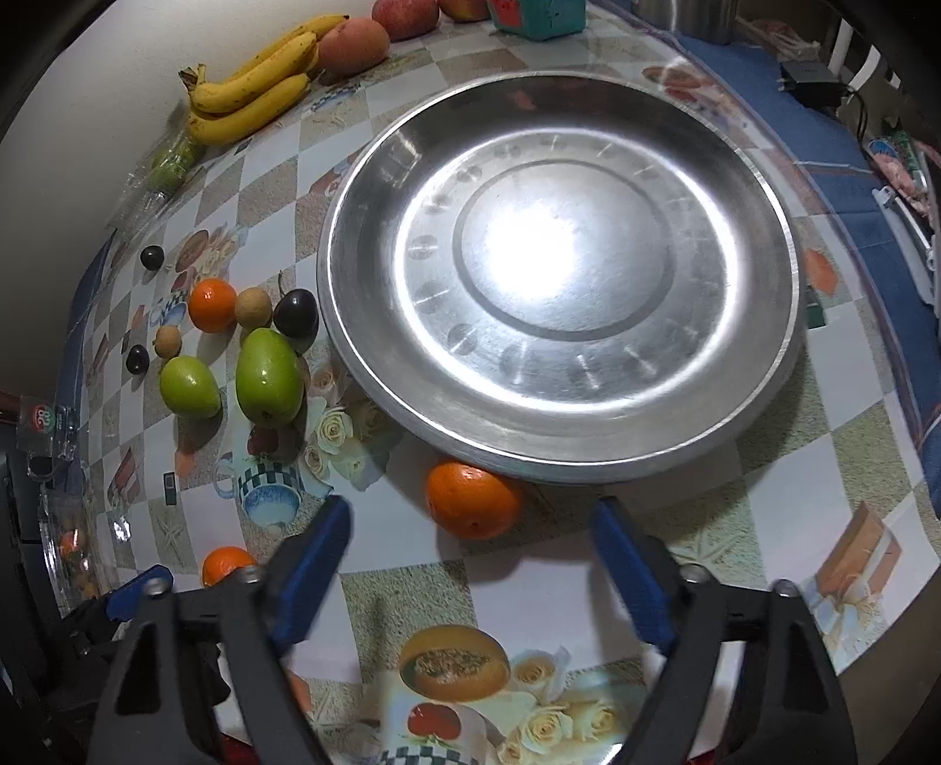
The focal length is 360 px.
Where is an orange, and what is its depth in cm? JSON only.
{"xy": [471, 503], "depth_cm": 12.0}
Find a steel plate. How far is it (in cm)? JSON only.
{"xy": [560, 277], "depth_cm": 16.0}
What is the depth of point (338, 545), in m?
0.10
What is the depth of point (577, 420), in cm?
14.4
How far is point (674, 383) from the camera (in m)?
0.14
